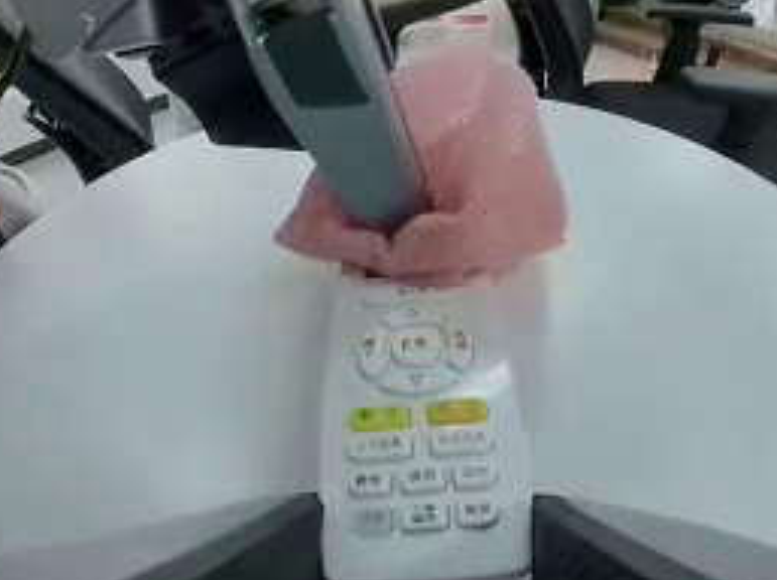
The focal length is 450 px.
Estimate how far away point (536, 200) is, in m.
0.148
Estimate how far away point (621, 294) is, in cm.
18.0
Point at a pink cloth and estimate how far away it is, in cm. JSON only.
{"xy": [470, 107], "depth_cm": 14.5}
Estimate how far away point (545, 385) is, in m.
0.152
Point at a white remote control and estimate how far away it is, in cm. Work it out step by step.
Pixel: (421, 445)
Endpoints: (321, 431), (524, 431)
Size in pixels = 524 − 321 = 203 px
True size ≈ 4.9 cm
Distance = focal length × true size ÷ size in pixels = 450 × 4.9 ÷ 203 = 10.9 cm
